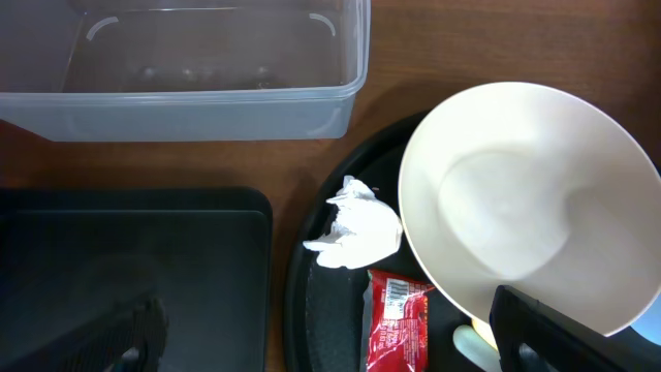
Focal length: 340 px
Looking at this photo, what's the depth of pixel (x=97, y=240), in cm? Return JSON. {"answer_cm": 29.6}
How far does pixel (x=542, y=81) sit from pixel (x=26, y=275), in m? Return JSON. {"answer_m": 0.522}
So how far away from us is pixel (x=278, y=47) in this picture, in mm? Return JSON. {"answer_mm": 360}
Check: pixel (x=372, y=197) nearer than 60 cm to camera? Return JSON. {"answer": true}
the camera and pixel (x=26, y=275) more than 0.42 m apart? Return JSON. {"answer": false}
